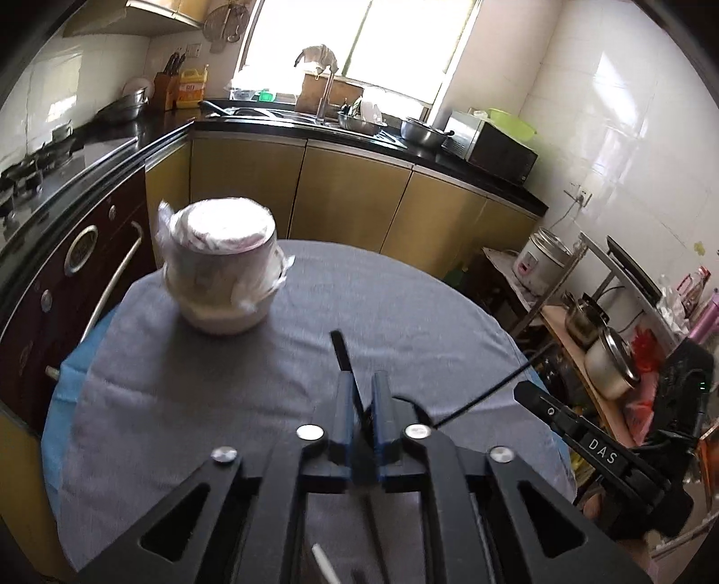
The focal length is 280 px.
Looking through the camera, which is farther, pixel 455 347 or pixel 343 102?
pixel 343 102

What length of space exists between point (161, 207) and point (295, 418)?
1.055ft

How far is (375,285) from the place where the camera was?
56.5 centimetres

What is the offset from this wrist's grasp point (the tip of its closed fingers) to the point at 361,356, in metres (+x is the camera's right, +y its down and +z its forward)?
(0.003, 0.039, 0.293)

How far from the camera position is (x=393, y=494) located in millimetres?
283

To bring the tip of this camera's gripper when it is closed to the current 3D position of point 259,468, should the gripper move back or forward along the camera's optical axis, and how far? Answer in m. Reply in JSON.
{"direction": "back", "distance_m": 0.067}

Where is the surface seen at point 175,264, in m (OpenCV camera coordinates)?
(-0.224, -0.053, 0.279)

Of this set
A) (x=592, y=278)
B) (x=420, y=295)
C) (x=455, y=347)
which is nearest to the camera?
(x=455, y=347)

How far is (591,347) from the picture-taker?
639mm

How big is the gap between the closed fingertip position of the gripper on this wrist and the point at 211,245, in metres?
0.240

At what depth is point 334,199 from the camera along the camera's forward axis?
1024mm

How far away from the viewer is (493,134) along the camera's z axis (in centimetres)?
104.3

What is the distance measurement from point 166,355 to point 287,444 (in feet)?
1.151

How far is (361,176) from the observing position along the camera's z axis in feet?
3.192

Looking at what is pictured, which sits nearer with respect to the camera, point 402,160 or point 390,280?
point 390,280

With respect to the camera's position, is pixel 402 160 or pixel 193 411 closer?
pixel 193 411

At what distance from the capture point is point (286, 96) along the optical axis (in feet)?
3.673

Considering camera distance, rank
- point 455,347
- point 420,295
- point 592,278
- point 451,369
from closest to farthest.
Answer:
1. point 451,369
2. point 455,347
3. point 420,295
4. point 592,278

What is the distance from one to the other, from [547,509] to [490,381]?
18.66 inches

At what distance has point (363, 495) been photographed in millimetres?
275

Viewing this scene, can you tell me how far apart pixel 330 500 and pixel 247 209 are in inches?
15.06

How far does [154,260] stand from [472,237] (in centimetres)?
135.4

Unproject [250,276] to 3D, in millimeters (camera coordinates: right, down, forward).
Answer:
(-131, -38, 313)

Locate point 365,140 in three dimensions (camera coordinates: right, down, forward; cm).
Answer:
(2.1, -61.2, 87.5)

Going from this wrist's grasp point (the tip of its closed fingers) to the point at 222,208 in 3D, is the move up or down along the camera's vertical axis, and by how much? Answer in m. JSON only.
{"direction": "up", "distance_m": 0.169}

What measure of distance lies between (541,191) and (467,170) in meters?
0.548

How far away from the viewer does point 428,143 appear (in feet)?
4.042
